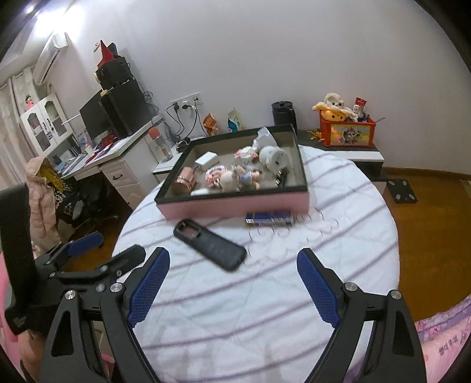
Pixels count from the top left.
- Check which of the long black remote-like case at x=218, y=249 and the orange toy crate at x=342, y=133 is farther from the camera.
- The orange toy crate.
- narrower than 20 mm, the long black remote-like case at x=218, y=249?
- No.
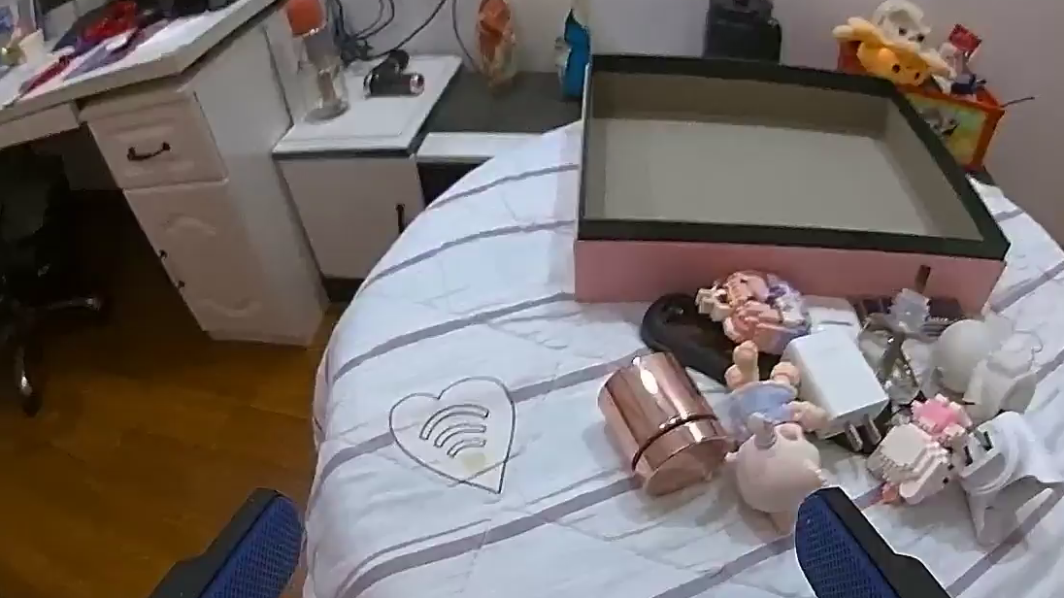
- narrower than 20 mm, the rose-gold can at x=667, y=434?
- No.
